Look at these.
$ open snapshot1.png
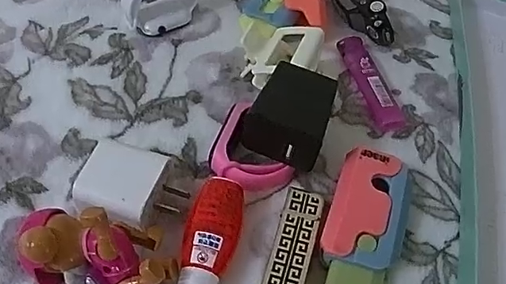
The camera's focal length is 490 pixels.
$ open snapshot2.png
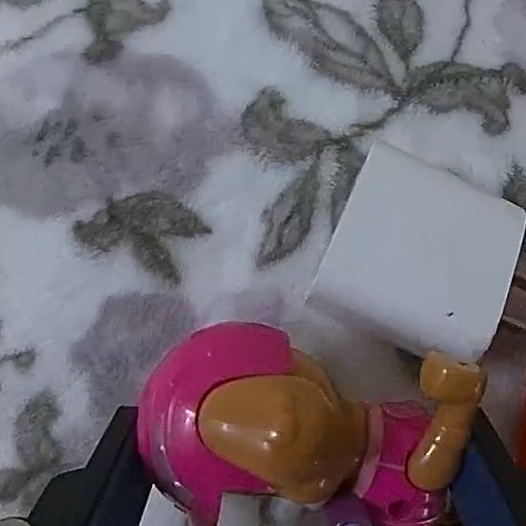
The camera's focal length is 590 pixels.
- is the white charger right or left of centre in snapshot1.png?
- Left.
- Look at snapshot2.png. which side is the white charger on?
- Right.
